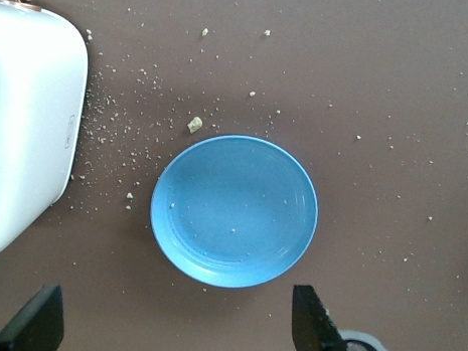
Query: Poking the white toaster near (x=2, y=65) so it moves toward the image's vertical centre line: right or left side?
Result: left
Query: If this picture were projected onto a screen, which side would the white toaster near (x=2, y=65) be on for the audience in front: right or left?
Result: left
